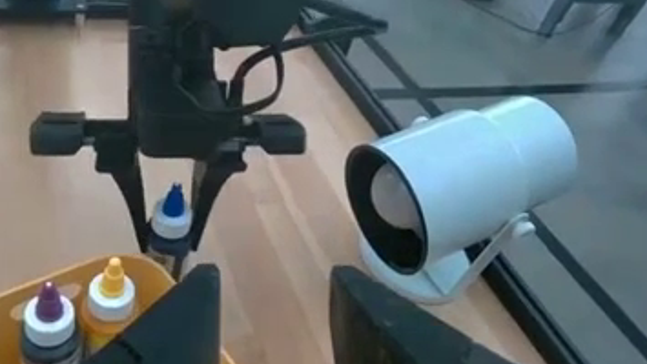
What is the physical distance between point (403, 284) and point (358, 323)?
451 millimetres

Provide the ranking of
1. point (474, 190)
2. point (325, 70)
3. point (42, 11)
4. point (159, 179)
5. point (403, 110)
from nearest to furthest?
1. point (474, 190)
2. point (159, 179)
3. point (42, 11)
4. point (325, 70)
5. point (403, 110)

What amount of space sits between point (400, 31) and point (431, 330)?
2960 mm

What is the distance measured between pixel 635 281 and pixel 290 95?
168.9 centimetres

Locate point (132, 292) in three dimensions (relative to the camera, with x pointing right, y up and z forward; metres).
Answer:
(-0.113, -0.065, 0.338)

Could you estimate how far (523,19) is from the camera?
135.14 inches

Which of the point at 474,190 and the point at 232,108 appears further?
the point at 474,190

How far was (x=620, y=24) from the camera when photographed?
12.273 ft

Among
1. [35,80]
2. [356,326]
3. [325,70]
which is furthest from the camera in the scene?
[325,70]

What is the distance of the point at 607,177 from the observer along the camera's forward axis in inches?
96.49

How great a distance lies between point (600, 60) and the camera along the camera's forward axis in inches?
129.60

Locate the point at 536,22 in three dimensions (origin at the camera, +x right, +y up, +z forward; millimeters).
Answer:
(1111, 848, 3423)

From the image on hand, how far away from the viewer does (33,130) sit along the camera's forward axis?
1.138ft

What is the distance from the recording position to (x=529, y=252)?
198.3cm

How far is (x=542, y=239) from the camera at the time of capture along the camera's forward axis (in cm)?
205.0

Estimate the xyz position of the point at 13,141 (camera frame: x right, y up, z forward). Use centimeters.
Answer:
(-29.5, 4.0, 52.9)

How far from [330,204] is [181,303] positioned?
516 mm

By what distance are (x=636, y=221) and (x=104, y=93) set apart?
2.127 metres

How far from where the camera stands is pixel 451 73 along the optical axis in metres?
2.743

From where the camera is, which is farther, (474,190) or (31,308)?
(474,190)

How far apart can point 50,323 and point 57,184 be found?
0.238m

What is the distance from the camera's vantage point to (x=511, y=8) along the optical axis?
3.525 metres

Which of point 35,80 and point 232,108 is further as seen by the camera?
point 35,80
